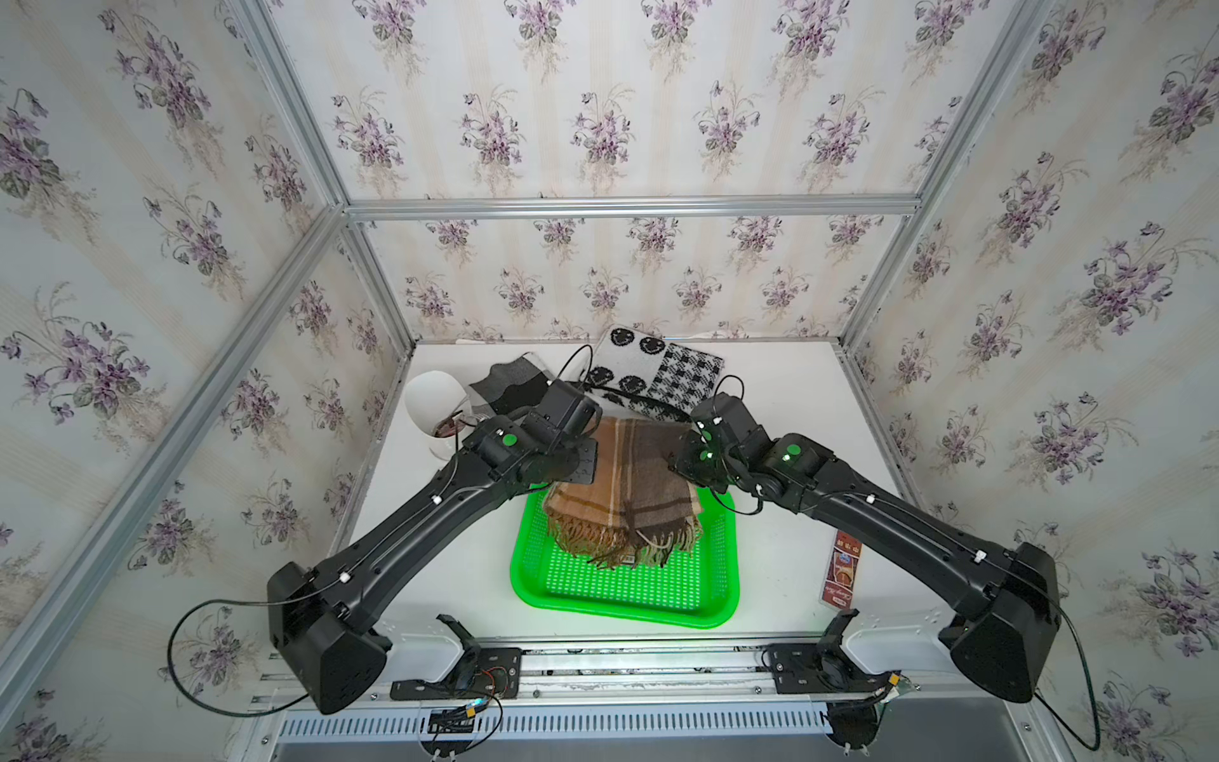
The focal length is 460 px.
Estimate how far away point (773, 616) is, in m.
0.831
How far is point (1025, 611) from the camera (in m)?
0.391
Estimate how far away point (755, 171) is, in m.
0.949
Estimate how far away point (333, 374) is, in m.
0.960
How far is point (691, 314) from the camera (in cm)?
122.5
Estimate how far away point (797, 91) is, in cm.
84.0
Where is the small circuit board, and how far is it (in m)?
(450, 718), 0.721 m
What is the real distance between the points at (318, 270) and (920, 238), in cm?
122.1
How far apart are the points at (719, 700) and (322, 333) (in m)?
0.979
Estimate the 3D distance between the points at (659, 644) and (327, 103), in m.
1.108
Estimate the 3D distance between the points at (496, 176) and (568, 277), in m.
0.277
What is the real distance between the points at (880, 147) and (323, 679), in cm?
116.5
